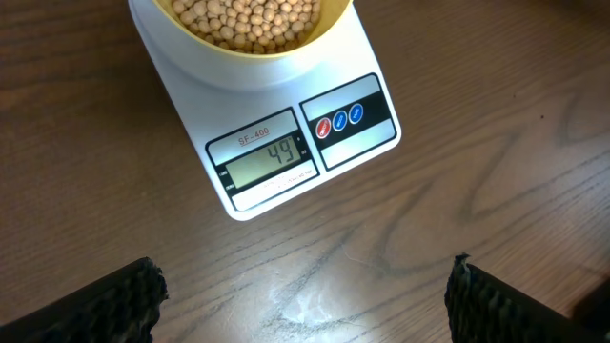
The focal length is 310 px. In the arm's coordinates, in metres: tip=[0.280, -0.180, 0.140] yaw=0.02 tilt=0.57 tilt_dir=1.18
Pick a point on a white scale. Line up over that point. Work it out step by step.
White scale: at (282, 136)
Spot straight below the gripper: (258, 226)
Offset right in the image ≈ 0.013 m
Offset up in the image ≈ 0.067 m
Image right, in the arm's axes = (cos(yaw), sin(yaw)) = (cos(0.02), sin(0.02)) = (1.000, 0.020)
Image up, in the arm's axes = (-sin(yaw), cos(yaw)) = (-0.020, 1.000)
Move = offset right × image right + offset up × image up = 0.013 × (1.000, 0.020) + 0.067 × (-0.020, 1.000) = (0.012, 0.067) m
Target = tip + move = (0.280, -0.180) + (0.012, 0.067) = (0.292, -0.113) m
Distance to move = √(0.012² + 0.067²) = 0.068 m
Lined up before moving (within 0.02 m)? 0.068 ≥ 0.02, so no
